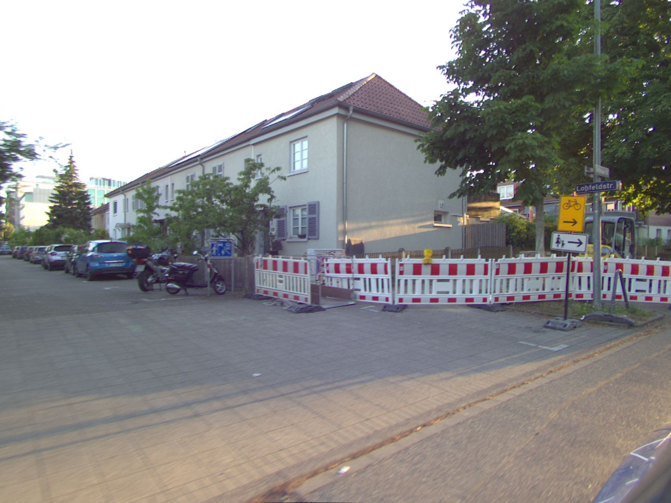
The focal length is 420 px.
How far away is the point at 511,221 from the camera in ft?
62.4

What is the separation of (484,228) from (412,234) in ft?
13.6

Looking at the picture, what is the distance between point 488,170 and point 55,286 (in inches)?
559

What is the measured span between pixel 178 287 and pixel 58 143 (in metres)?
4.40

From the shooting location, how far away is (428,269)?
9.25 meters

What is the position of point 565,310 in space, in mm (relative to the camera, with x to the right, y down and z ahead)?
(4779, 1188, 9037)

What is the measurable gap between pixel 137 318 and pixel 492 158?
28.9ft

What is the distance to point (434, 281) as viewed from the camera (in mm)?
14565

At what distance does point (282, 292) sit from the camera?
387 inches

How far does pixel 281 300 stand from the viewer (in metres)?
9.50

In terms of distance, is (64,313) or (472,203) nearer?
(64,313)

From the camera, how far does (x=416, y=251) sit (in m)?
14.7

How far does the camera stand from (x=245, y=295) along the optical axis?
10.8 metres

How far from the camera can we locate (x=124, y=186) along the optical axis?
110ft

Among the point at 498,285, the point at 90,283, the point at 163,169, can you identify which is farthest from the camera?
the point at 163,169

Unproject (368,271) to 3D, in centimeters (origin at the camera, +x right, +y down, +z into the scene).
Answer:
(74, 44, 978)

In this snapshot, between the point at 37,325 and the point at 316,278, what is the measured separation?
21.2ft

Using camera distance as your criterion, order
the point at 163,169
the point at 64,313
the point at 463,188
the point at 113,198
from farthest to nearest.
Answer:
the point at 113,198
the point at 163,169
the point at 463,188
the point at 64,313

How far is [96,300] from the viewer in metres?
9.98

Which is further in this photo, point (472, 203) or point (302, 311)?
point (472, 203)

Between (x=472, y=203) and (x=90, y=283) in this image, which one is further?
(x=472, y=203)

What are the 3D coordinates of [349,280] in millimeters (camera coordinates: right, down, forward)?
(421, 850, 12653)

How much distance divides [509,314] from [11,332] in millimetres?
8943
